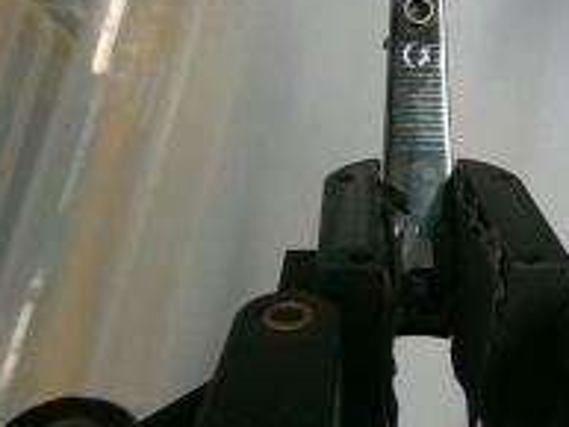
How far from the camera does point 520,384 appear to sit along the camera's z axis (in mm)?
77

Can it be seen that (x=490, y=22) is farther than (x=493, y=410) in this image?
Yes

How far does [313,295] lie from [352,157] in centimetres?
21.9

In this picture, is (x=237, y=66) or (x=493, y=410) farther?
(x=237, y=66)

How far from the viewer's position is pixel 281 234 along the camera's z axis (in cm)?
29.0

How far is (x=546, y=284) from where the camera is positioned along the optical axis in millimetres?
73

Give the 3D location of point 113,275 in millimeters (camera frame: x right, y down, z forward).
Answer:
(-76, 28, 301)

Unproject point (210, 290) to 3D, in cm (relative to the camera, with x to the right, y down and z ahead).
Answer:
(-3.2, 3.4, 29.1)

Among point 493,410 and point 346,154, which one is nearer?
point 493,410

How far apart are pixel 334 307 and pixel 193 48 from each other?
0.266 metres

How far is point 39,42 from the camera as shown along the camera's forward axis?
22.1 cm

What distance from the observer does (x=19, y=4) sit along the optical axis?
0.214m

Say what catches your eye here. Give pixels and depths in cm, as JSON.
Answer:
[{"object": "slim shiny metal bar", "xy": [417, 107], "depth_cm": 11.3}]

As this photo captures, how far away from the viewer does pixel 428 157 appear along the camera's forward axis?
0.350 feet

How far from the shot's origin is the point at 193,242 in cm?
29.7

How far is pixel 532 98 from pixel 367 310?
0.237 m

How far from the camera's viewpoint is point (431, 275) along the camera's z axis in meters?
0.096
